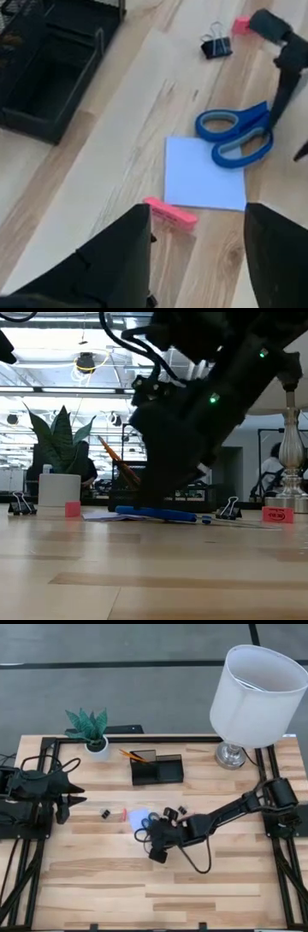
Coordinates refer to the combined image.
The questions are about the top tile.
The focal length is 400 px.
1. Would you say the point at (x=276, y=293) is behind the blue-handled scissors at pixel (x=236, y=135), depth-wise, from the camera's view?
no
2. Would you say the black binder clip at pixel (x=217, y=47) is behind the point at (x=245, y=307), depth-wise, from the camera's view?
yes
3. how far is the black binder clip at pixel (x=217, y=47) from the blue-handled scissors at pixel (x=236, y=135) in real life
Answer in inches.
about 5 in
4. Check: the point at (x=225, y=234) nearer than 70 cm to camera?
yes
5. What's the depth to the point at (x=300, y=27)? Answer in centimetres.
about 52 cm
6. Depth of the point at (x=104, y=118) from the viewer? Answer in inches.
about 16 in
